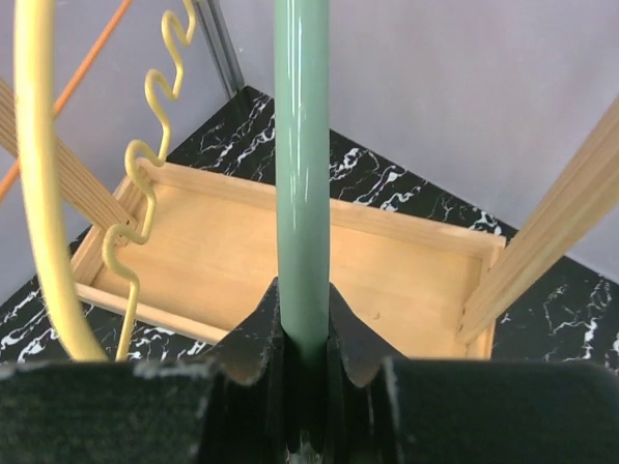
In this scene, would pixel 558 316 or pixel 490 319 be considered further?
pixel 558 316

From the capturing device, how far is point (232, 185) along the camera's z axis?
0.620 metres

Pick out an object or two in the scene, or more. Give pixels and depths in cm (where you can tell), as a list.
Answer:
- wooden rack (390,278): 56.7 cm
- bare green hanger (302,169)

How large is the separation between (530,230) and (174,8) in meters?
0.585

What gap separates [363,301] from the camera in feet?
1.820

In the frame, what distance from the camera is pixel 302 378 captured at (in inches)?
3.85

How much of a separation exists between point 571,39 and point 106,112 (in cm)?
59.7

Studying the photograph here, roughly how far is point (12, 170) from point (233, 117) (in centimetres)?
35.9

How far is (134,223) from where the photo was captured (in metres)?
0.642

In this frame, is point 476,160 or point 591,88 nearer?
point 591,88

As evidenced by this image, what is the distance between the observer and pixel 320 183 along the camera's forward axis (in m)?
0.088

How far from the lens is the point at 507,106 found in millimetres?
455

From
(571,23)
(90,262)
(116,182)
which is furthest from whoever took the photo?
(116,182)

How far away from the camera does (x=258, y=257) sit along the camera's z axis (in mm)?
601

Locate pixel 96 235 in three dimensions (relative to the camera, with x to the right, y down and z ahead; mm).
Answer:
(-314, 6, 597)

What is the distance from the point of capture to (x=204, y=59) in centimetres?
70.4

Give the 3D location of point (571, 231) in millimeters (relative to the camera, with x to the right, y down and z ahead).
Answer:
(163, 0, 248)

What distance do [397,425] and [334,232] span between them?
22.78 inches
